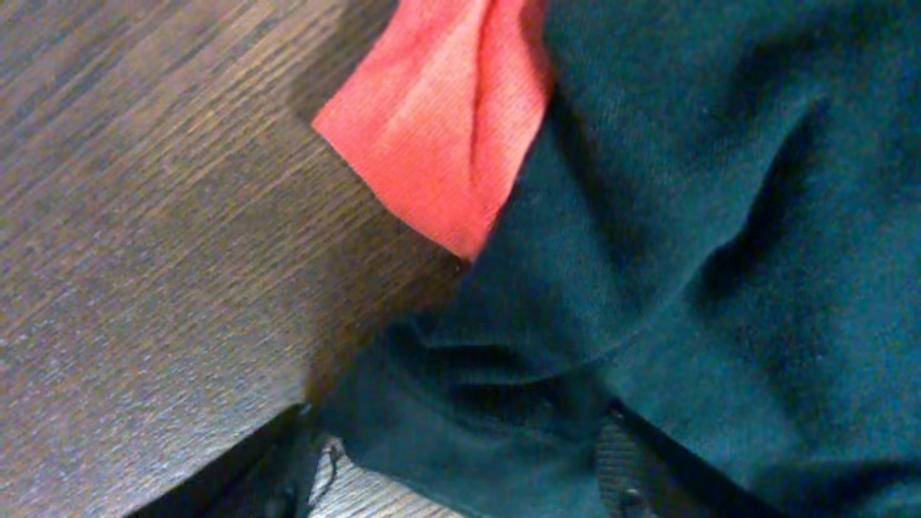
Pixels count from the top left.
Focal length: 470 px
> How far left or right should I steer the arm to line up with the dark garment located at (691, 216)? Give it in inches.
right 1.5 inches
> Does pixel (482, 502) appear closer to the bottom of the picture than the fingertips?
yes
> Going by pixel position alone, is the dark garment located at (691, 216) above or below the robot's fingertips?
above
